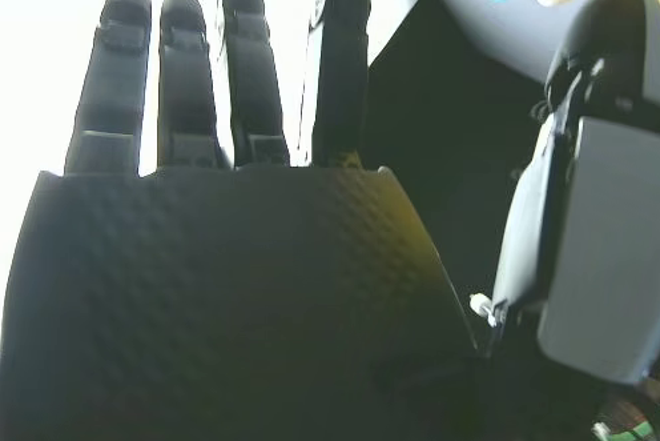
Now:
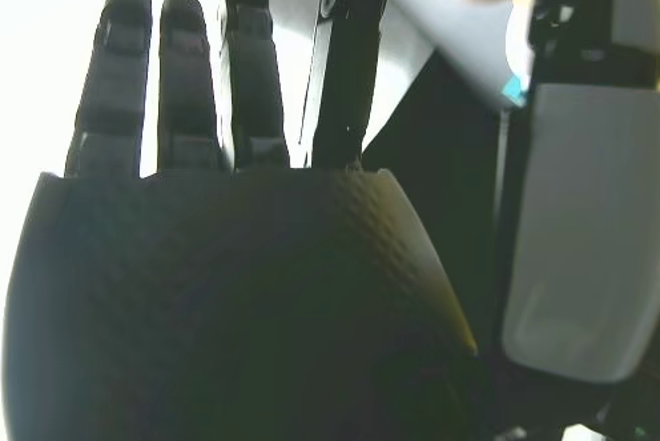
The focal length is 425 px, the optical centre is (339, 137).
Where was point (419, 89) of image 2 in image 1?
[417, 20]
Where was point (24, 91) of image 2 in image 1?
out of view
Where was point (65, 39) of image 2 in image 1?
out of view
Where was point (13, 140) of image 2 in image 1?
out of view
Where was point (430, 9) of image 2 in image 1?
out of view
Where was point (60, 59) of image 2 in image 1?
out of view
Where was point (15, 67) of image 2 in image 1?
out of view
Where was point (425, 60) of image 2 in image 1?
out of view
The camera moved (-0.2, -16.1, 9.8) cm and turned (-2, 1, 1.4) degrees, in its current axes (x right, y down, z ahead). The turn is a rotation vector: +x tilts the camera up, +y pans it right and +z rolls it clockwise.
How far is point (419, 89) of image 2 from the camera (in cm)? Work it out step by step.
In image 1: (417, 20)
Lens distortion: small
Corrected for the turn = (417, 20) rotated by (2, -1, -1.4) degrees = (407, 2)
Parallax in y = 2 - 89 = -87 px
Pixels from centre = 2 - 137 = -135 px
Depth = (focal length · move down - pixels from centre · move ahead) / parallax = (425 · (-16.1) - (-135) · 9.8) / (-87) = (-6842.5 - (-1323)) / (-87) = -5519.5 / (-87) = 63.4 cm
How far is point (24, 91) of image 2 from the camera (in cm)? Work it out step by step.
In image 1: out of view, so can't triangulate
Estimated depth ≈ 31.2 cm
